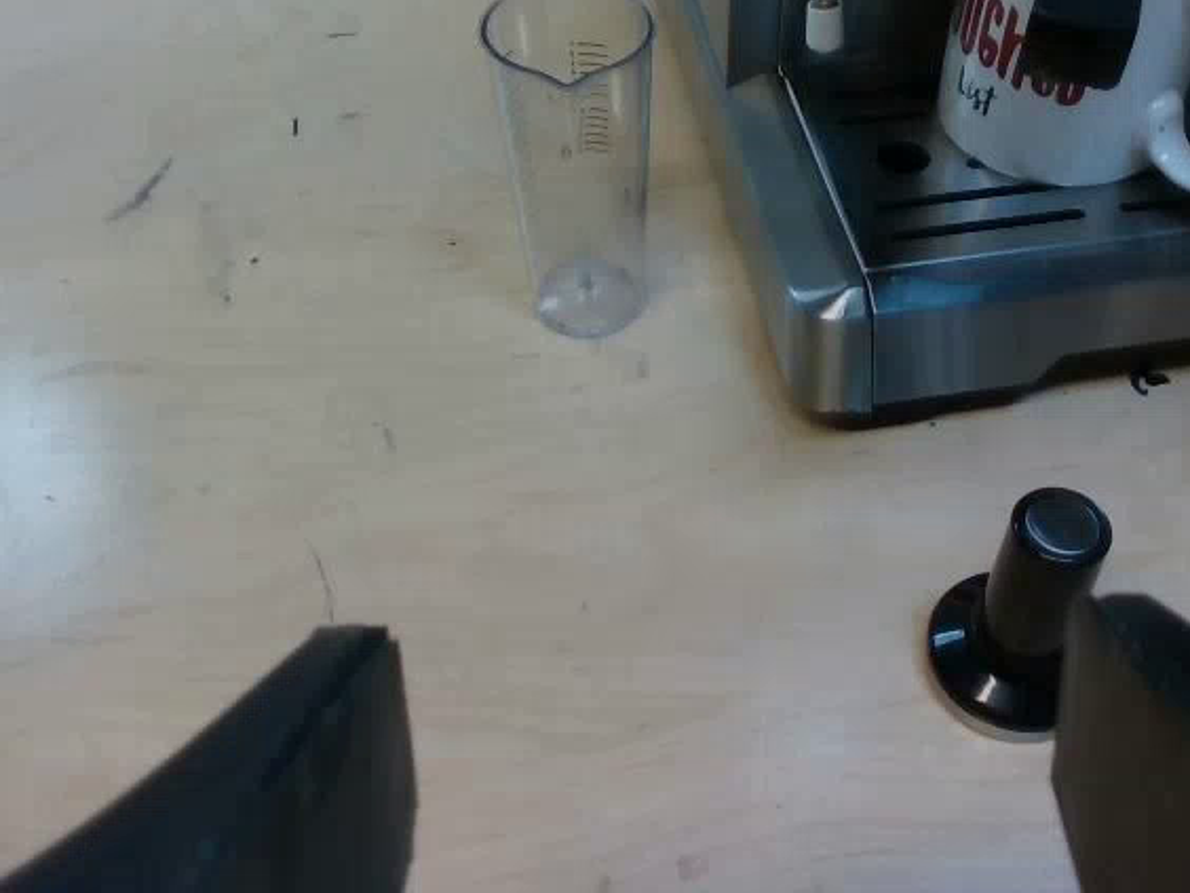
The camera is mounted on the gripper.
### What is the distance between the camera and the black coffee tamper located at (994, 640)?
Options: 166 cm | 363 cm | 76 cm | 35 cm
35 cm

